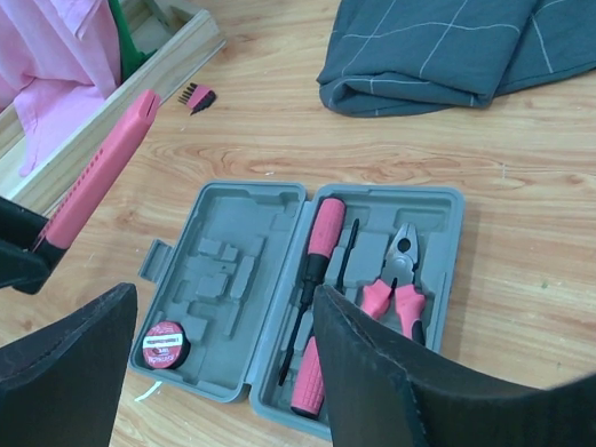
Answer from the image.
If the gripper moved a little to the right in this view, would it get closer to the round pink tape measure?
No.
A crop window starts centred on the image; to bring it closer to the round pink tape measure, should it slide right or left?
Left.
